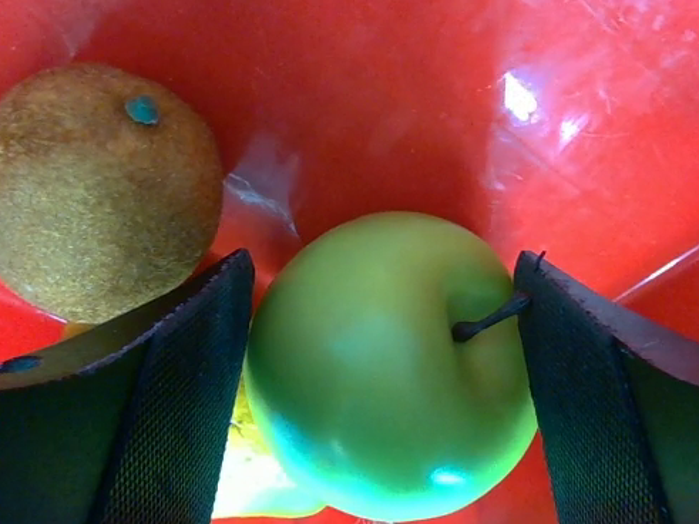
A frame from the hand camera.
Locate the apple with one point. Write 'unknown' for anything that's not in the picture.
(x=377, y=370)
In this picture, how far from the camera is the kiwi? (in mm) Just the number. Write 'unknown' for anything that's not in the picture.
117
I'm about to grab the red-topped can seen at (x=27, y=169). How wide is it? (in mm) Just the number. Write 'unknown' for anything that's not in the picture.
unknown
